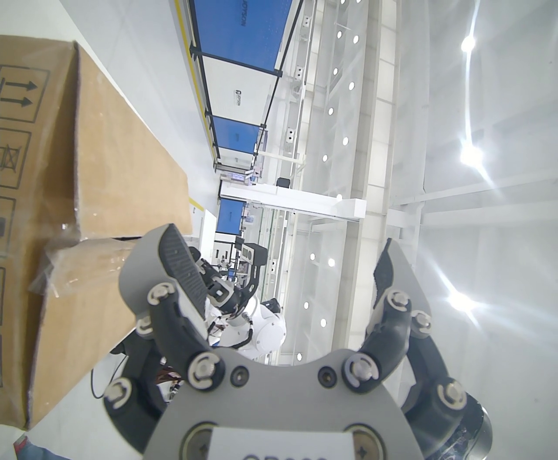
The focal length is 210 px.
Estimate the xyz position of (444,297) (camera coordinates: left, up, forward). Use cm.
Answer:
(-276.4, -117.9, 350.5)

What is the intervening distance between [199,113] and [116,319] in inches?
161.76

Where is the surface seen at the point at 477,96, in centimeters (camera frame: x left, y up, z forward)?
(-322.2, 225.0, 319.6)

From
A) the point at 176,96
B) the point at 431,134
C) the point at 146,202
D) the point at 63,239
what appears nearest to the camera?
the point at 63,239

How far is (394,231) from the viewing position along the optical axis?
476.7 centimetres

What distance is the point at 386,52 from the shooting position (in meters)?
4.722

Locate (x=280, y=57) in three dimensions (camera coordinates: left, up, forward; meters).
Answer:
(0.054, 2.161, 2.518)

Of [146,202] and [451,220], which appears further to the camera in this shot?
[451,220]

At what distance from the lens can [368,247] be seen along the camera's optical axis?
16.008 feet

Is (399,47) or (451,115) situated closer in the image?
(451,115)

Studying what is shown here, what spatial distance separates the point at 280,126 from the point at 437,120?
157.60 inches

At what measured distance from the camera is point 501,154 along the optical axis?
2.911 m

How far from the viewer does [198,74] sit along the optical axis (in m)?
2.929

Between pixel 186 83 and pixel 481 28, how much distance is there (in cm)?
488.6

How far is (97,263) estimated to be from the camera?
153 millimetres

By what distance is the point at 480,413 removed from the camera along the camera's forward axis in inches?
14.53

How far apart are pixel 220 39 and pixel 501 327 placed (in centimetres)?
526.5

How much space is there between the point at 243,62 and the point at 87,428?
3921 millimetres

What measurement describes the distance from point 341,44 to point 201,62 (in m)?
5.733

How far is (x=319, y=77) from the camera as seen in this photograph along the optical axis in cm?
653.1

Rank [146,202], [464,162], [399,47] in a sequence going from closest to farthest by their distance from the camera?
[146,202]
[464,162]
[399,47]

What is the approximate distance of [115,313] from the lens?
19.8 centimetres

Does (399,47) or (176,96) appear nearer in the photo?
(176,96)
